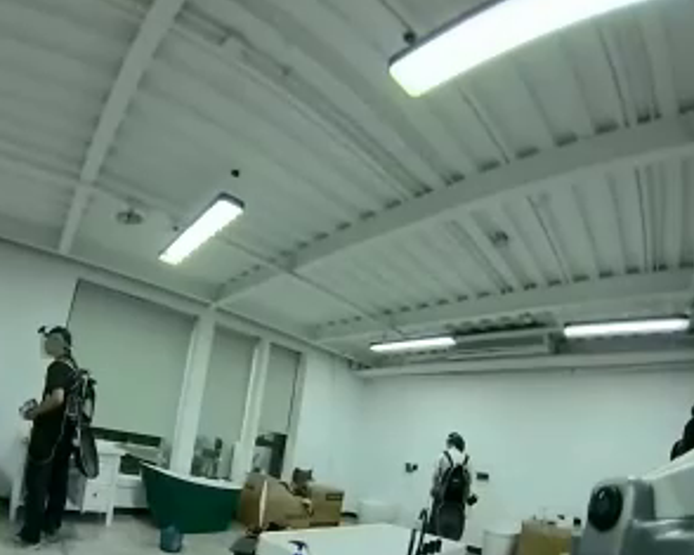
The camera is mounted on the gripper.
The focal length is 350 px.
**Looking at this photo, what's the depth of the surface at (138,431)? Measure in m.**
roughly 3.20 m

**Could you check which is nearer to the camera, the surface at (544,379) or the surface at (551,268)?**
the surface at (551,268)

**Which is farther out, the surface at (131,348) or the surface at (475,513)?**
the surface at (475,513)

